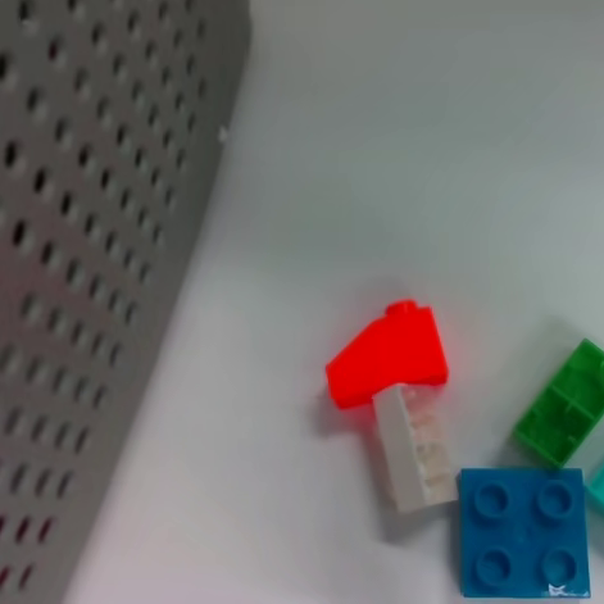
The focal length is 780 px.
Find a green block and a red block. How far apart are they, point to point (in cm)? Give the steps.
Green block: pixel (585, 386), depth ≈ 20.5 cm
Red block: pixel (398, 350), depth ≈ 20.4 cm
Gap in the image plane ≈ 5.0 cm
Depth gap = 20.5 − 20.4 = 0.1 cm
Total distance = √(gap in the image plane² + depth gap²) = √(5.0² + 0.1²) = 5.0 cm
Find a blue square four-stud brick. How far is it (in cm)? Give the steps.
Position in the image: (522, 514)
Opposite edges: (461, 532), (585, 532)
Span in pixels = 585 − 461 = 124 px
True span ≈ 3.1 cm
Distance = focal length × true span / span in pixels = 780 × 3.1 / 124 = 19.5 cm
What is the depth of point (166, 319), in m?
0.21
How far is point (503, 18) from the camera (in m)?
0.24
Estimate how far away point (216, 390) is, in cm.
21.6
